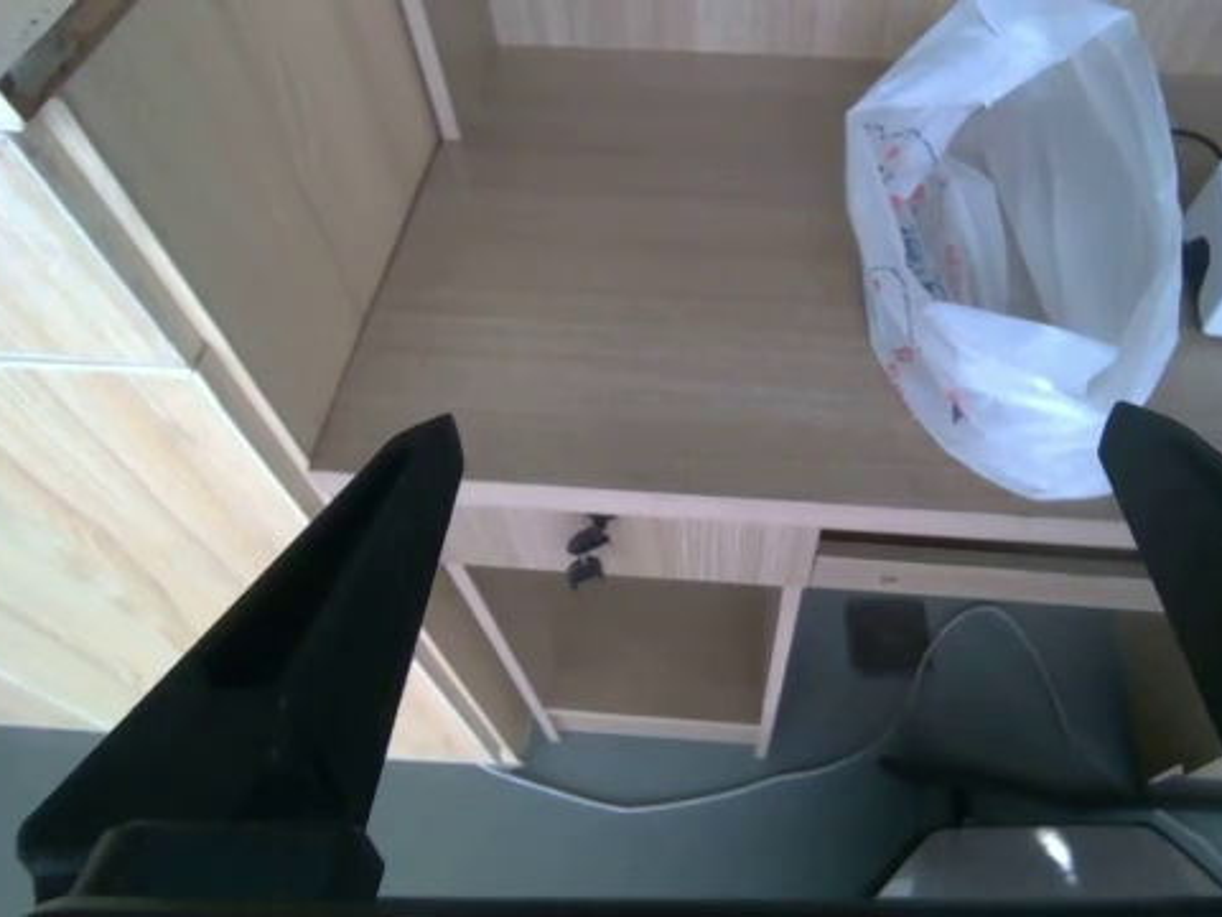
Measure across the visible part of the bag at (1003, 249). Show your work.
Physical size ≈ 18.2 cm
Edges: (861, 249), (1177, 249)
Size in the image = 1177 - 861 = 316 px
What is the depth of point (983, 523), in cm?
51.1
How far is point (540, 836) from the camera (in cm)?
108.7
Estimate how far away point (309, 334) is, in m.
0.52
